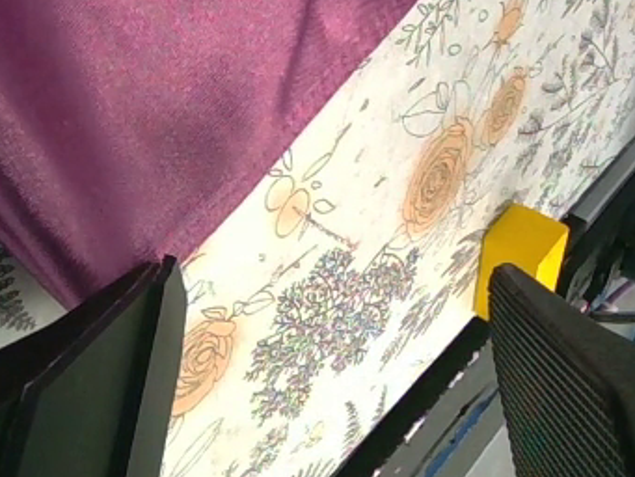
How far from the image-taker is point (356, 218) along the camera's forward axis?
221mm

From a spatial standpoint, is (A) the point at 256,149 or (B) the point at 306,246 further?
(B) the point at 306,246

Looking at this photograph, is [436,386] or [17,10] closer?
[17,10]

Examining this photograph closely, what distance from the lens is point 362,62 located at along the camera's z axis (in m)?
0.19

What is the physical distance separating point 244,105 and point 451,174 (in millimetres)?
126

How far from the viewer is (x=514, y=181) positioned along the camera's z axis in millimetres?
319

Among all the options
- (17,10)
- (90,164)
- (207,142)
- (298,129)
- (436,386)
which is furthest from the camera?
(436,386)

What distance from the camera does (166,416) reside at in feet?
0.46

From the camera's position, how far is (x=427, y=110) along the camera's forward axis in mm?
227

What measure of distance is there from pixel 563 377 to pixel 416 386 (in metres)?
0.25

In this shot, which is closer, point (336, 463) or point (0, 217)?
point (0, 217)

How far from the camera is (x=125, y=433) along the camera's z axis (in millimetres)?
116

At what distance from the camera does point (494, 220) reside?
321 mm

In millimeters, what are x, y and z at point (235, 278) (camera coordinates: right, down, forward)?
(-19, 9, 186)

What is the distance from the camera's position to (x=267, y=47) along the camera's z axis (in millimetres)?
148

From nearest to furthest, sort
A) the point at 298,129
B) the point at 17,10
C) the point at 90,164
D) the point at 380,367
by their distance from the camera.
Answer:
the point at 17,10, the point at 90,164, the point at 298,129, the point at 380,367

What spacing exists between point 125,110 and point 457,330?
0.24 metres

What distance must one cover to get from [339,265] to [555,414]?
127 mm

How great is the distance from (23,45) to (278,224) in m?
0.09

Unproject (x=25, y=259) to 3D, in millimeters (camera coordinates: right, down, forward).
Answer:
(-45, 3, 125)

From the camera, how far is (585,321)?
0.11m

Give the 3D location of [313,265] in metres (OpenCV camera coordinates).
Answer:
(-0.001, 0.007, 0.213)
